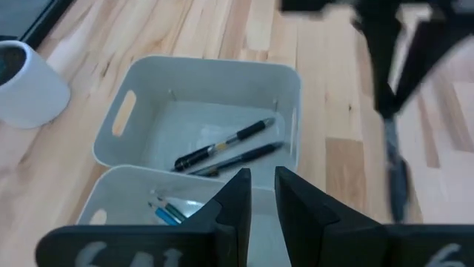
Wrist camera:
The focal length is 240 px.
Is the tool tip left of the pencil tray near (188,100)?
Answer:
no
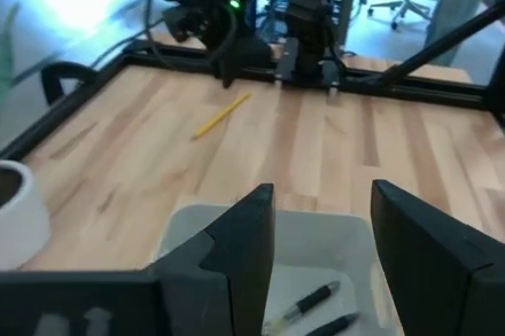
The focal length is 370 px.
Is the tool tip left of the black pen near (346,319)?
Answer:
yes
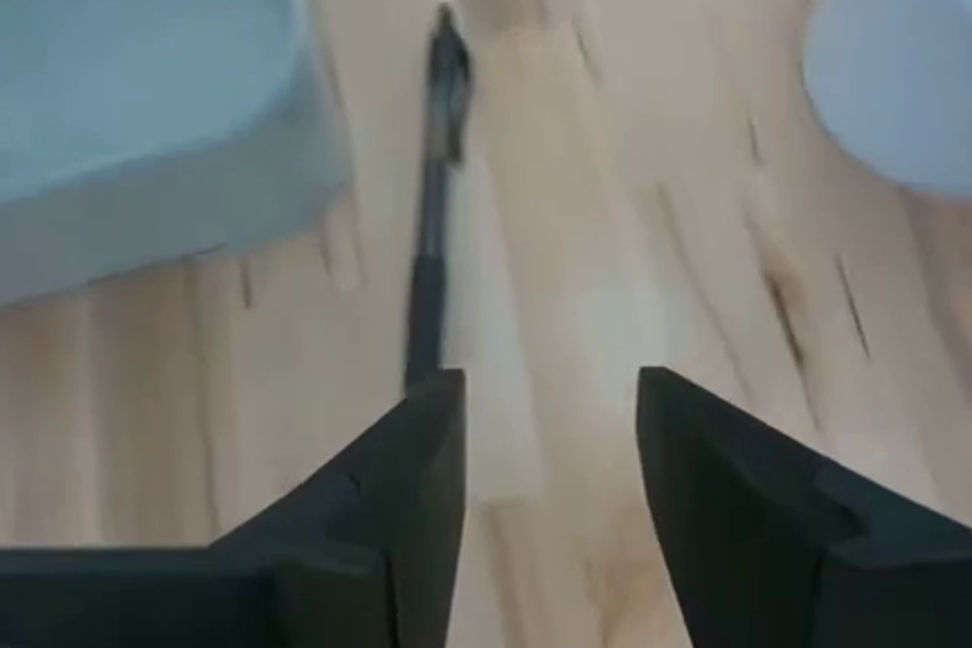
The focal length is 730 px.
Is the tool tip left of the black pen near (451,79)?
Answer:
no
